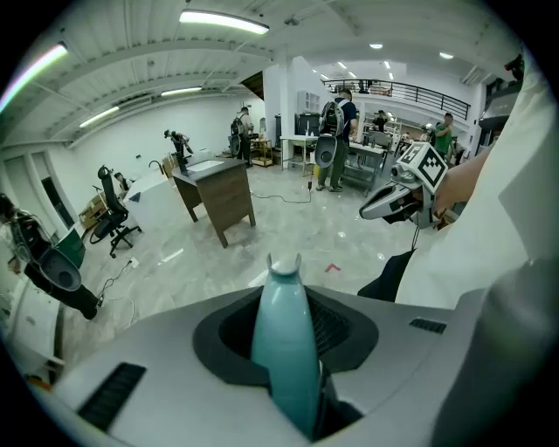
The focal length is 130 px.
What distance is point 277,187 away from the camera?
229.4 centimetres

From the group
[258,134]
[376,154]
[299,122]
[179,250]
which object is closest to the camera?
[179,250]

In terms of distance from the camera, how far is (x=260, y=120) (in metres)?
3.953

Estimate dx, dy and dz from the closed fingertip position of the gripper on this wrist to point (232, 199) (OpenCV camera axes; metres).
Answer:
(-0.433, -0.257, 1.011)

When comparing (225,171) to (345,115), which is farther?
(345,115)

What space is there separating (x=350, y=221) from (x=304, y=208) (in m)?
0.622

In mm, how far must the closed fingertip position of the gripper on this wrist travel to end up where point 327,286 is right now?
1008

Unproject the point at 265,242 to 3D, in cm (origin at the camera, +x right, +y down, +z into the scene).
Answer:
(-14.8, 20.2, 131.3)

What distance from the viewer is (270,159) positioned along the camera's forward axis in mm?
3275

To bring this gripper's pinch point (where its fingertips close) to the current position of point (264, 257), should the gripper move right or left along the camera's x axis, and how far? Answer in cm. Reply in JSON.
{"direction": "left", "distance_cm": 15.7}

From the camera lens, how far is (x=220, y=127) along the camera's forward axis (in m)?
4.208

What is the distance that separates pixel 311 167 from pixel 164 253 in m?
3.143

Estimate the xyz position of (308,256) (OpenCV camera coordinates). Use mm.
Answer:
(257, 311, 1169)

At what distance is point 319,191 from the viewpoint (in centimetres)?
213.7

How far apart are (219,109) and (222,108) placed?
0.388 feet

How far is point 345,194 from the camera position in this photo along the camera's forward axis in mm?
2064

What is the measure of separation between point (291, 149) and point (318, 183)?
132.9 cm

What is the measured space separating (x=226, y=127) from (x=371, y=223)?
5816 mm

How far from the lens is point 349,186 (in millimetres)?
2308

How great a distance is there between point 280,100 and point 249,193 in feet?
8.751

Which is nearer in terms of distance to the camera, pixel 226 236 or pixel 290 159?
pixel 226 236

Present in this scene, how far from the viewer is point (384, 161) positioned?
228.4 centimetres

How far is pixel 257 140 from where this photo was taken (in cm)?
308.1

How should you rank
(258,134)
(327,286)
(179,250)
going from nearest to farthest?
1. (327,286)
2. (179,250)
3. (258,134)

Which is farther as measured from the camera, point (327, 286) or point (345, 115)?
point (345, 115)

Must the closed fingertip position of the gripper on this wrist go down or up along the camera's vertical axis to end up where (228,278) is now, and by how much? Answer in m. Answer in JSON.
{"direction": "down", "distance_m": 0.420}

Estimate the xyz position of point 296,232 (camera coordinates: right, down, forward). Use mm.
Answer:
(171, 112, 1409)
